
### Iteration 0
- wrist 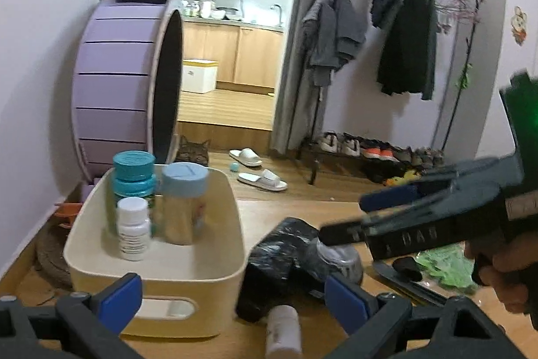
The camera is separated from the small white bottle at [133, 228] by 30.6 cm.
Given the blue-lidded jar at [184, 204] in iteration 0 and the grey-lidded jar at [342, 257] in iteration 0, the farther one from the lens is the blue-lidded jar.

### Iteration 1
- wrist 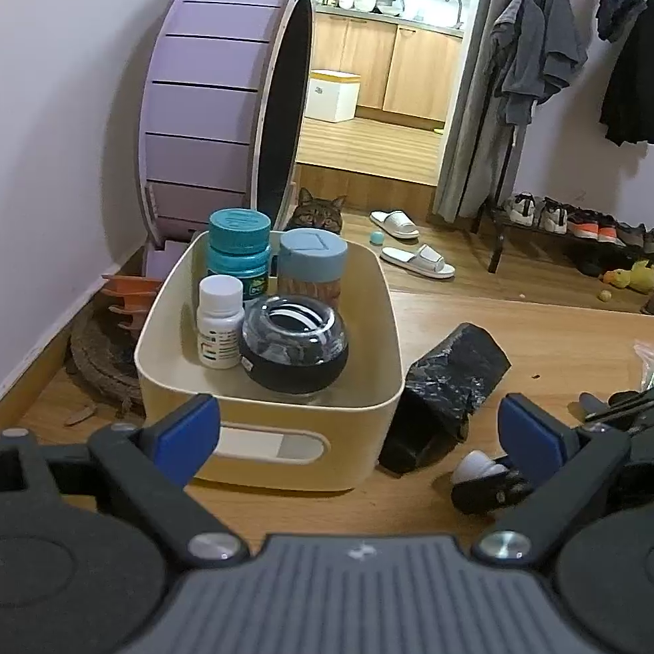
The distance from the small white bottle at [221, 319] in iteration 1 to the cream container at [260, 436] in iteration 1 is 10.2 cm.
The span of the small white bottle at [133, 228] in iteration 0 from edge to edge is 3.4 cm.
